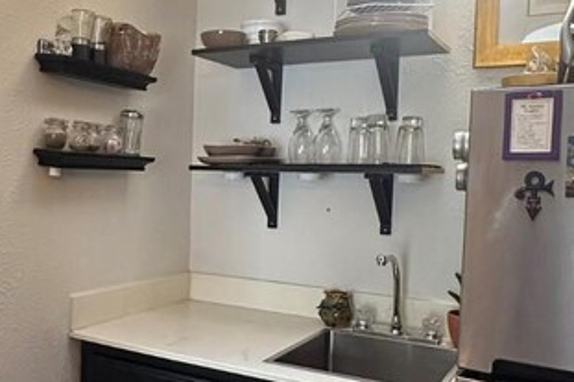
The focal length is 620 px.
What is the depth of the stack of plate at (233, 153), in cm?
206.1
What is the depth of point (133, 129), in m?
2.010
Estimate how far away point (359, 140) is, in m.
2.003
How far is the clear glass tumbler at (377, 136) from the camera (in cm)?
195.5
